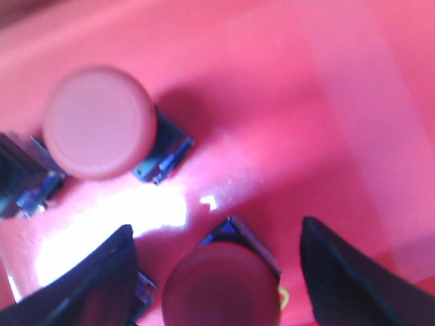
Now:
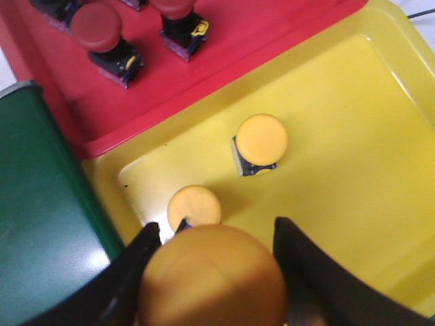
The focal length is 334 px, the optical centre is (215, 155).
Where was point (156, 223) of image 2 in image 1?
moved
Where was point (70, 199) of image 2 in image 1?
out of view
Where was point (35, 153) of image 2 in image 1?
out of view
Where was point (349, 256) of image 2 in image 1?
out of view
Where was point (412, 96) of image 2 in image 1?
out of view
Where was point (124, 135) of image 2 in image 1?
out of view
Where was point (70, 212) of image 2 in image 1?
out of view
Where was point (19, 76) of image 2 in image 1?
out of view
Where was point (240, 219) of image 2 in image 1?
out of view
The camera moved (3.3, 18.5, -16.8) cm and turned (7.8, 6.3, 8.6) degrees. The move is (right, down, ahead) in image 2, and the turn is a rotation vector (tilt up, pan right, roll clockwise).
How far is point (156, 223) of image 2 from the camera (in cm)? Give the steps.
In image 1: it moved, so can't triangulate
Estimated depth ≈ 11.2 cm
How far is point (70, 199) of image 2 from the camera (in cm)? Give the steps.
In image 1: out of view, so can't triangulate
Estimated depth ≈ 23.8 cm
